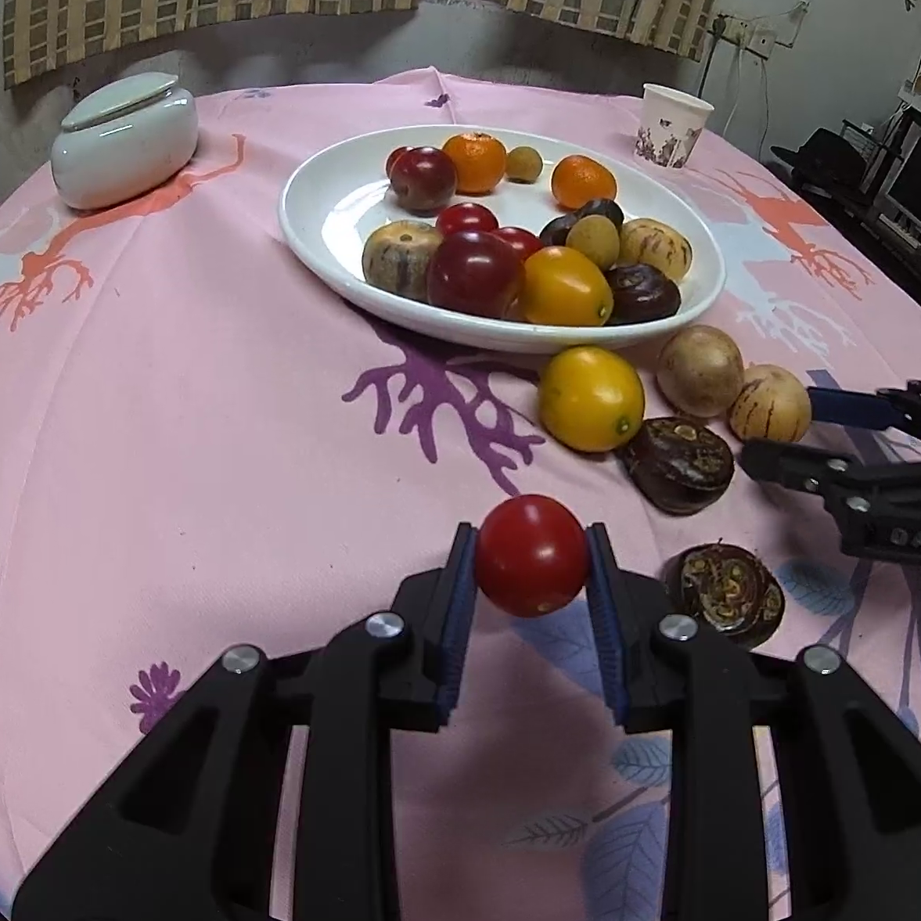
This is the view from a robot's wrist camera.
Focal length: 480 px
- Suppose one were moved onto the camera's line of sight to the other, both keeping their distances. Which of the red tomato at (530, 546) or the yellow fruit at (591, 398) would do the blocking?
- The red tomato.
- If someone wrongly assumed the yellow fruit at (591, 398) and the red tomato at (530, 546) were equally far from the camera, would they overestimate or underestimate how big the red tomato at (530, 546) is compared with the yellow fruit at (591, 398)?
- Overestimate.
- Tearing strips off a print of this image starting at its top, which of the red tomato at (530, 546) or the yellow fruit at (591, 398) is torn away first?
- The yellow fruit.
